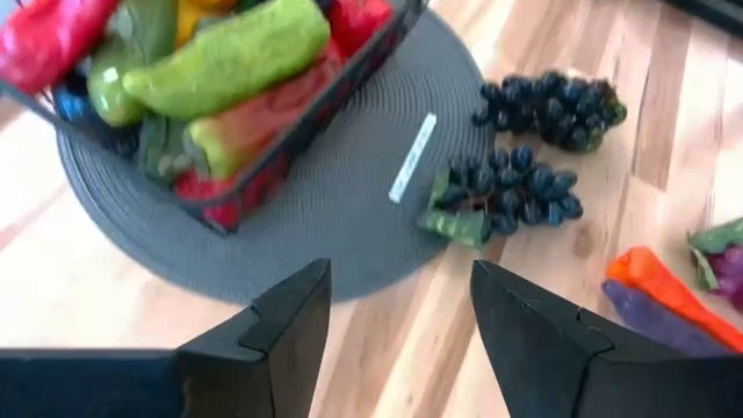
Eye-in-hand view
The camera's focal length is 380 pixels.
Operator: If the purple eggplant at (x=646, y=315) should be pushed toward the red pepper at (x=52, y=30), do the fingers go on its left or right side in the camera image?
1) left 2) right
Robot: 2) right
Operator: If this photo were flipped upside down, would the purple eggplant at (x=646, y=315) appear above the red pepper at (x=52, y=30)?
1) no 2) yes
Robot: 2) yes
